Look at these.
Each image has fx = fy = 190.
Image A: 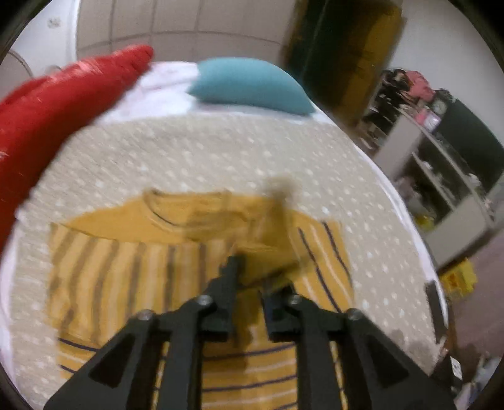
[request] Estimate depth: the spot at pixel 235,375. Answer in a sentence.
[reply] The spot at pixel 235,375 is at a depth of 154 millimetres.
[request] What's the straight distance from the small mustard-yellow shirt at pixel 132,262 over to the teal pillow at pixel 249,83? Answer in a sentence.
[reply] distance from the small mustard-yellow shirt at pixel 132,262 to the teal pillow at pixel 249,83 is roughly 604 millimetres
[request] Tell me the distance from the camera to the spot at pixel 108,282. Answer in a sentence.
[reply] The camera is separated from the spot at pixel 108,282 by 168 millimetres.
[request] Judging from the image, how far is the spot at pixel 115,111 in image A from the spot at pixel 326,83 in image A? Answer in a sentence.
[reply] The spot at pixel 115,111 in image A and the spot at pixel 326,83 in image A are 3373 millimetres apart.
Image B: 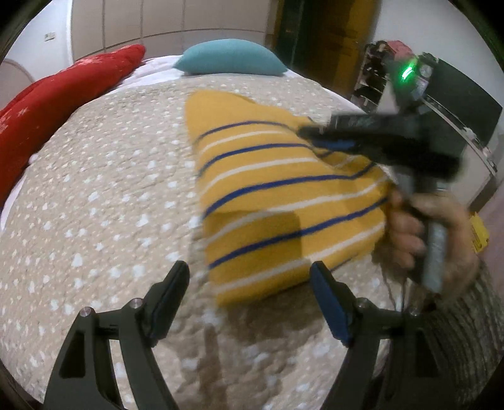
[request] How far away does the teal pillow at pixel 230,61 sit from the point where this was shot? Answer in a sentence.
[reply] The image puts the teal pillow at pixel 230,61 at a depth of 581 millimetres.
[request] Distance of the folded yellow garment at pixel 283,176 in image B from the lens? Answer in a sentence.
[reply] The folded yellow garment at pixel 283,176 in image B has a depth from the camera of 168 millimetres.
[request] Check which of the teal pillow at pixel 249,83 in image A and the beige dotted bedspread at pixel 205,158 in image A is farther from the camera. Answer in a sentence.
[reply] Between the teal pillow at pixel 249,83 in image A and the beige dotted bedspread at pixel 205,158 in image A, the more distant from the lens is the teal pillow.
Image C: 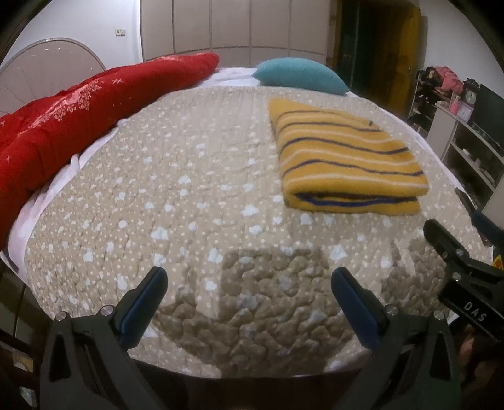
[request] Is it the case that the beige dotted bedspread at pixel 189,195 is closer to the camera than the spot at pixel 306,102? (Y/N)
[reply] Y
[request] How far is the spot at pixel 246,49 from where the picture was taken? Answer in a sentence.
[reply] The depth of the spot at pixel 246,49 is 1653 millimetres.
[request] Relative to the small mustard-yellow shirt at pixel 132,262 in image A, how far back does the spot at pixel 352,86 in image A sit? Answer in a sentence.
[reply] The camera's distance to the spot at pixel 352,86 in image A is greater than its distance to the small mustard-yellow shirt at pixel 132,262 in image A by 1945 millimetres.
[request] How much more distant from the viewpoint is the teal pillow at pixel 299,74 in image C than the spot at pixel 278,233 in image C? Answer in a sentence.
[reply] Along the optical axis, the teal pillow at pixel 299,74 in image C lies beyond the spot at pixel 278,233 in image C by 495 millimetres.
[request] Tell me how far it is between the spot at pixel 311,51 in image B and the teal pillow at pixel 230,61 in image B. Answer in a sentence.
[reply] Measured in 3D, the distance from the spot at pixel 311,51 in image B to the teal pillow at pixel 230,61 in image B is 3210 millimetres.
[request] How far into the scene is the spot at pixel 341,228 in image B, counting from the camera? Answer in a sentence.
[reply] The camera sees the spot at pixel 341,228 in image B at a depth of 162 millimetres.
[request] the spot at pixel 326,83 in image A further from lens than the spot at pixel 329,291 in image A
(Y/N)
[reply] Y
